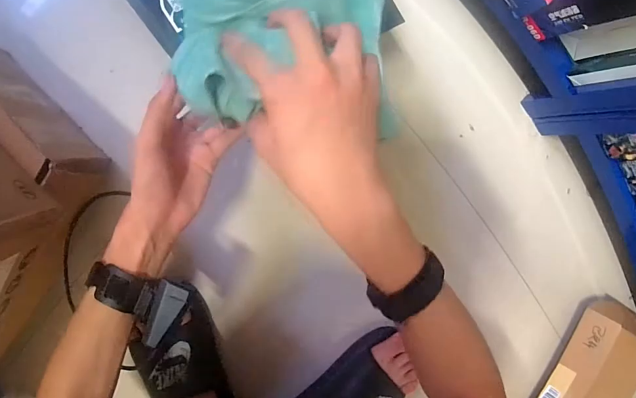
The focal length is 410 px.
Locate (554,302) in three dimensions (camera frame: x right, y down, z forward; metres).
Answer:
(0.425, 0.177, 0.615)

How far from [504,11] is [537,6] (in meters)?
0.06

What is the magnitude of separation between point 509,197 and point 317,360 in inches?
15.03

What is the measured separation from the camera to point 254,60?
0.27 m

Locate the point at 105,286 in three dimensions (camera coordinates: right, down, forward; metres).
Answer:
(-0.187, 0.076, 0.314)

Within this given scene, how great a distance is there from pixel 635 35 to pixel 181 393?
2.420ft

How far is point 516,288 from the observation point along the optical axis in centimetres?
60.5

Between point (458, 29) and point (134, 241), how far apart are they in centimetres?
51.5

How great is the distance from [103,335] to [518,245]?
23.40 inches

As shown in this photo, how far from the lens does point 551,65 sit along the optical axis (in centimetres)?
46.2

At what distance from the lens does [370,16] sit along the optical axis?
34.4 centimetres

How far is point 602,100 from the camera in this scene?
436 millimetres

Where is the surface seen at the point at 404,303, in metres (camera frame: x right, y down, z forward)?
(0.068, 0.081, 0.304)

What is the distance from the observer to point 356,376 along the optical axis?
0.53 meters

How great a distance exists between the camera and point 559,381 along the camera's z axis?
1.896ft

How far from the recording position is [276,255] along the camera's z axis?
529 mm

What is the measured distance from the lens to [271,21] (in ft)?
0.96
